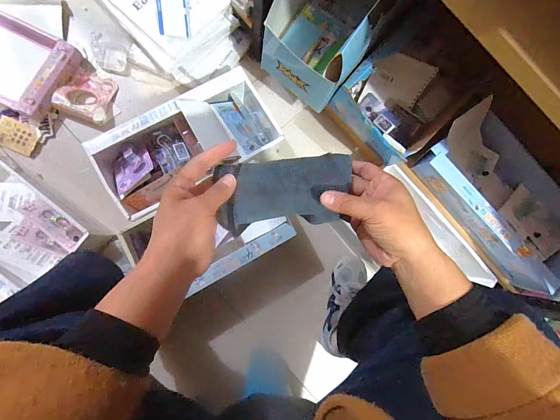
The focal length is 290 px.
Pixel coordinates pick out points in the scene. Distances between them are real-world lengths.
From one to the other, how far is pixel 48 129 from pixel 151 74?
0.917ft

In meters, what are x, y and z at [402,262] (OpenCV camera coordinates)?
(0.120, 0.052, 0.282)

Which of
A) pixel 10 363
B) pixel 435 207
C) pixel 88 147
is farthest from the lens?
pixel 435 207

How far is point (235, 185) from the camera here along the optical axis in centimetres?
30.5

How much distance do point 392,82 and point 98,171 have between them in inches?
26.32

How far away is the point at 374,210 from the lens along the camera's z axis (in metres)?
0.275

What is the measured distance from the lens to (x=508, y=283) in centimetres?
67.7

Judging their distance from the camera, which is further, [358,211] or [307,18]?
[307,18]

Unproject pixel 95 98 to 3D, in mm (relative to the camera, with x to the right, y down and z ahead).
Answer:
(-453, -274, 707)

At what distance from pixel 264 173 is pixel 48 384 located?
9.71 inches

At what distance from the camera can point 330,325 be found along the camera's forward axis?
0.672 m

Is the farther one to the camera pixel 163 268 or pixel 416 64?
pixel 416 64

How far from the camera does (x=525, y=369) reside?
0.777 ft

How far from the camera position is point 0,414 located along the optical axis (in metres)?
0.191

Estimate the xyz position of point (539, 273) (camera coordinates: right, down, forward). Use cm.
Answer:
(54.1, 13.3, 59.8)

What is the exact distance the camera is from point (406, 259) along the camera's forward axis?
10.90 inches

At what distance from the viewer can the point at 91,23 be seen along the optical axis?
0.731 m

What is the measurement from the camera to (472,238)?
2.212 feet

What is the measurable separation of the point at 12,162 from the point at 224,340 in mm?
640

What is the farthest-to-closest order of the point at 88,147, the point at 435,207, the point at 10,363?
the point at 435,207
the point at 88,147
the point at 10,363

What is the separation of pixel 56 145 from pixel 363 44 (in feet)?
2.411

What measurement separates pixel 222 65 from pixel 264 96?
13.2 centimetres
